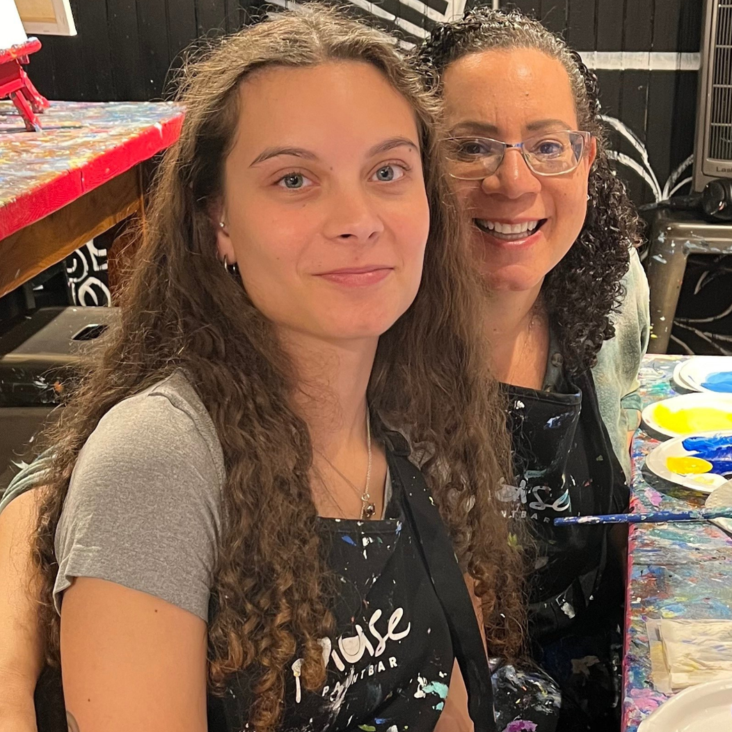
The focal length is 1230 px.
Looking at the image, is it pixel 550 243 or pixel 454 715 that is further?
pixel 550 243

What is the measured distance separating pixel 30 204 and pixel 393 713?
62.0 inches

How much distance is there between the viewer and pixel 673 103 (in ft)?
14.5

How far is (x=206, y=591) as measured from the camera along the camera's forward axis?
1.08 meters

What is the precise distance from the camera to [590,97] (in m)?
1.96

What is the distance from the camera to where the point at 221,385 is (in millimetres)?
1188

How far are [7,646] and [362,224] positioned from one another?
0.52m

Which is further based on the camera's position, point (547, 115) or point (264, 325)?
point (547, 115)

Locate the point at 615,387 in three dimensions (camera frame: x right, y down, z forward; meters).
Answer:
(0.41, 0.04, 2.00)

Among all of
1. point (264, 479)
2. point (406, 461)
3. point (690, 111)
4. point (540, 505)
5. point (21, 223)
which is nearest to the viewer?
point (264, 479)

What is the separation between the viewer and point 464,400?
1422 millimetres

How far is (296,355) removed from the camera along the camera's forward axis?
129cm

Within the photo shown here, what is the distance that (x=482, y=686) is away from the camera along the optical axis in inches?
52.5

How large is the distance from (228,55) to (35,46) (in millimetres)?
2195

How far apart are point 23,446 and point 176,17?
8.80ft

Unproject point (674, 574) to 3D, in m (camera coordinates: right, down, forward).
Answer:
(0.40, 0.27, 1.56)

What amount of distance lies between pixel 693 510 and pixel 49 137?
2.09 m

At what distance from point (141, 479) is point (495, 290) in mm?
847

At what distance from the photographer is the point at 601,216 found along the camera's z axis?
201 centimetres

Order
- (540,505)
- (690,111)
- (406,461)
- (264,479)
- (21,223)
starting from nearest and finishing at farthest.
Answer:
(264,479) → (406,461) → (540,505) → (21,223) → (690,111)

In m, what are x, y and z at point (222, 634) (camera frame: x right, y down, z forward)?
(-0.13, 0.24, 1.09)

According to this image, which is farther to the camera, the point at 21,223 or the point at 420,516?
the point at 21,223

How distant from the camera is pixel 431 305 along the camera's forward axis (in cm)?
141
